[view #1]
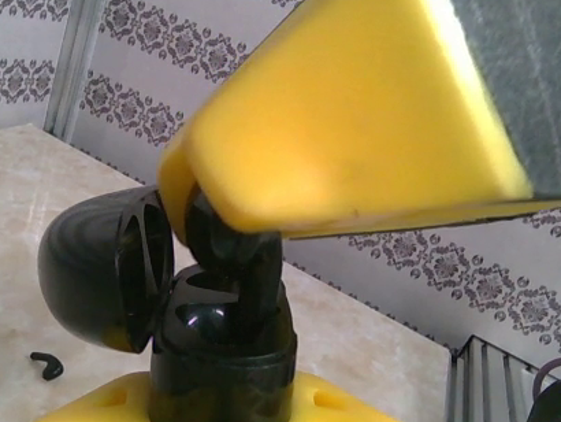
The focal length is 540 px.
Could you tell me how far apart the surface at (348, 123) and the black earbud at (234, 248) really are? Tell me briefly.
Somewhere around 0.9 in.
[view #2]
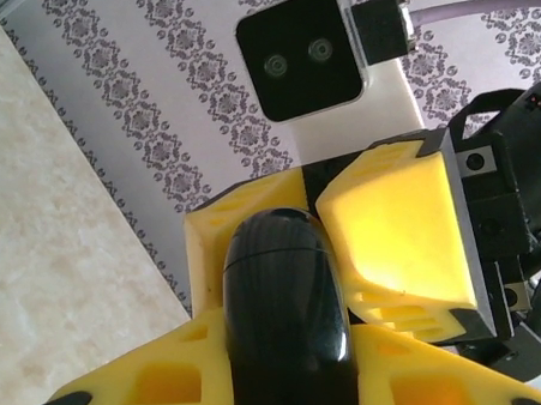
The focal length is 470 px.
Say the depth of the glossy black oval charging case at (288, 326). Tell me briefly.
Approximately 2.8 in.
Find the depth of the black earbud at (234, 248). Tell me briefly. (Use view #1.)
Close to 3.0 in.
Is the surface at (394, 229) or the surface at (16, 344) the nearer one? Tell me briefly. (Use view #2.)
The surface at (394, 229), I think.
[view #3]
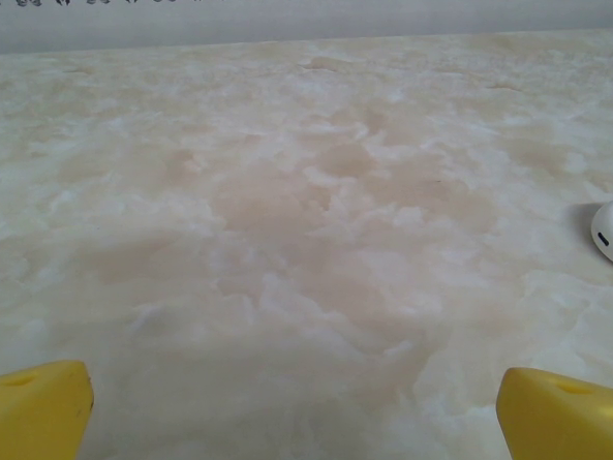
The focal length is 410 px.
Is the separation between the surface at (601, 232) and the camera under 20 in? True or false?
True
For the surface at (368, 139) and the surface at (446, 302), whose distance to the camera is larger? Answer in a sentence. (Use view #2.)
The surface at (368, 139) is farther.
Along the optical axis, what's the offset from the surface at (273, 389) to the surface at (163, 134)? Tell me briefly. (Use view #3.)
Approximately 4.9 in.
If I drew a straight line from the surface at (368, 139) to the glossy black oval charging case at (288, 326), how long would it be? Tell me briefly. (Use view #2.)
Roughly 4.7 in.
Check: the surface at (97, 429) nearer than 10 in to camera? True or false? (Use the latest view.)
True
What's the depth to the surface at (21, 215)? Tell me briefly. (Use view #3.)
About 9.0 in from the camera.
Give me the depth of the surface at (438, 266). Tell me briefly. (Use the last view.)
About 8.4 in.
